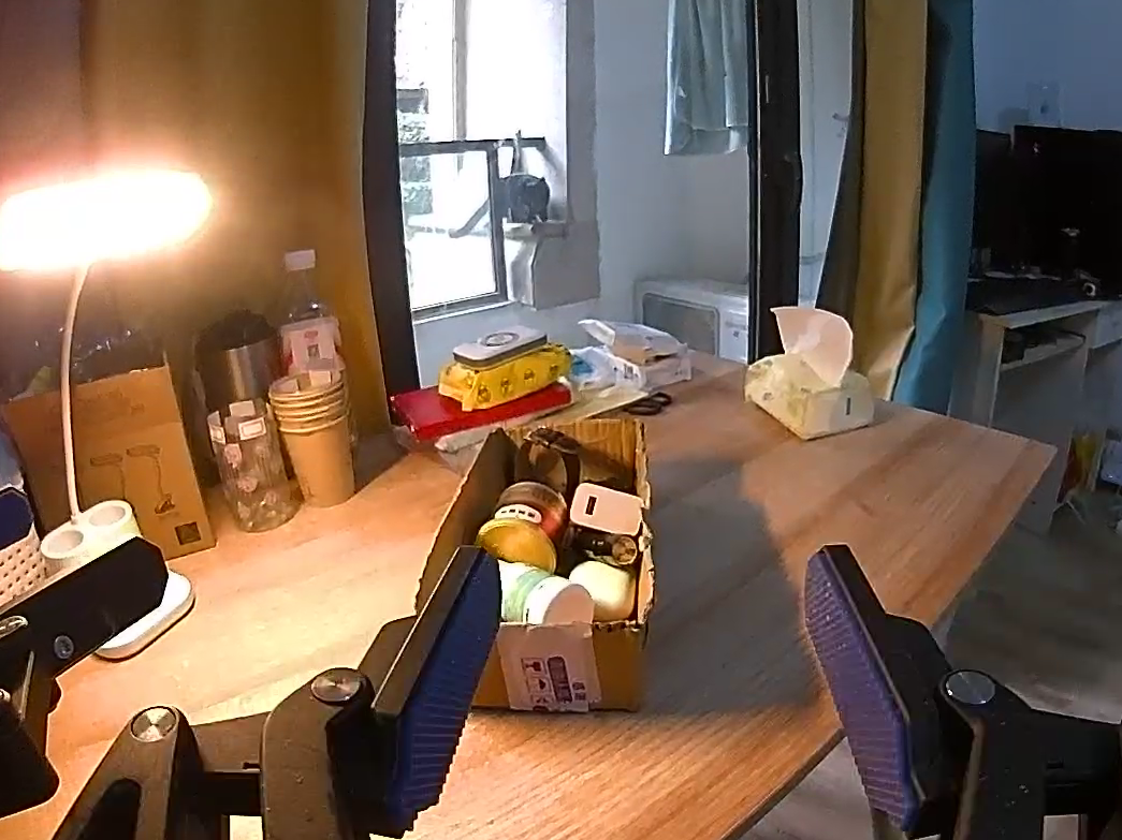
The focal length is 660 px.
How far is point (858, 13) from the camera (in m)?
1.160
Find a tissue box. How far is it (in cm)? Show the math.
Position in the image: (783, 385)
Opposite edges: (745, 380), (873, 418)
Size in pixels = √((873 - 745)² + (418 - 380)²) = 134 px
True size ≈ 14.6 cm
Depth = focal length × true size / size in pixels = 660 × 14.6 / 134 = 71.9 cm
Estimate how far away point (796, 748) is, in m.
0.301
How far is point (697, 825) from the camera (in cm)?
25.8
